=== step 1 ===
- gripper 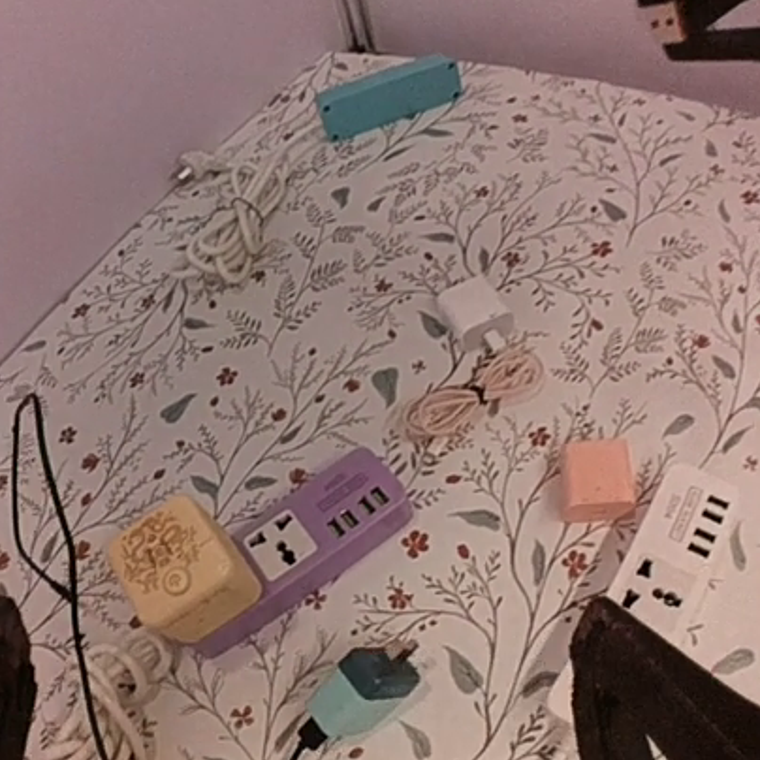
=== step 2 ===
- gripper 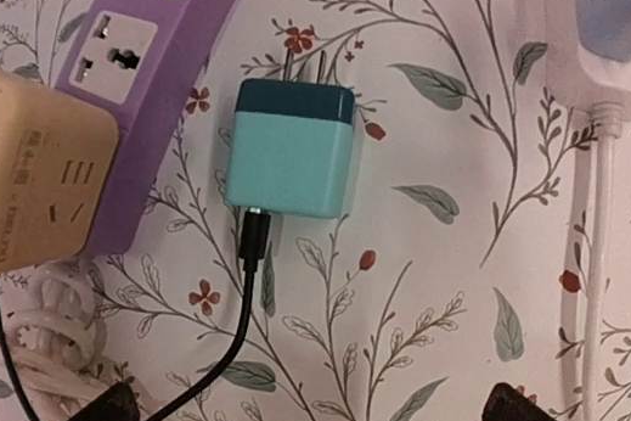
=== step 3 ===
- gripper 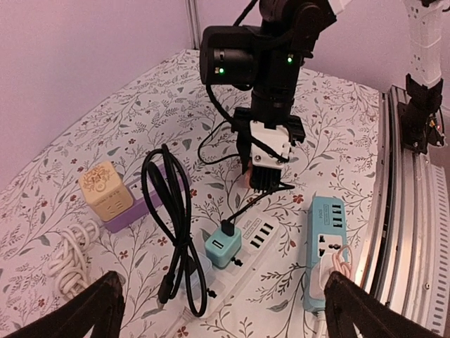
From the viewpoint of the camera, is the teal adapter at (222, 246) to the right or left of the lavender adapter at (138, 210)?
right

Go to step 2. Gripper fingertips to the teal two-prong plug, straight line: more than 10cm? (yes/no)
no

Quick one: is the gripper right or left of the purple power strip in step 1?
left

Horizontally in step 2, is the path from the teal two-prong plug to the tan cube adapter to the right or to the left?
left

